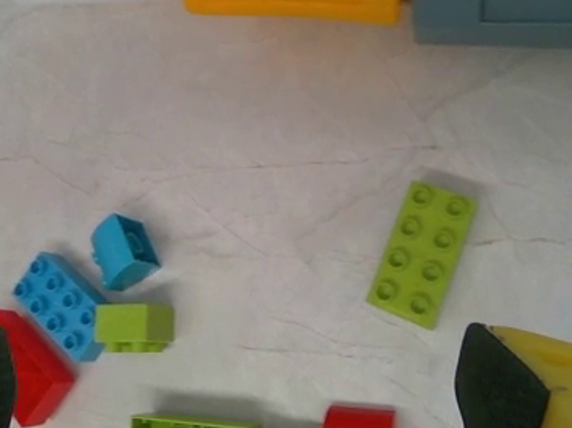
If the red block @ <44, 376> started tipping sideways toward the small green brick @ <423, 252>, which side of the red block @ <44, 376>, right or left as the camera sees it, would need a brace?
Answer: Right.
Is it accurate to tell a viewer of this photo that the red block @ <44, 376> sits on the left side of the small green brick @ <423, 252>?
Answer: Yes.
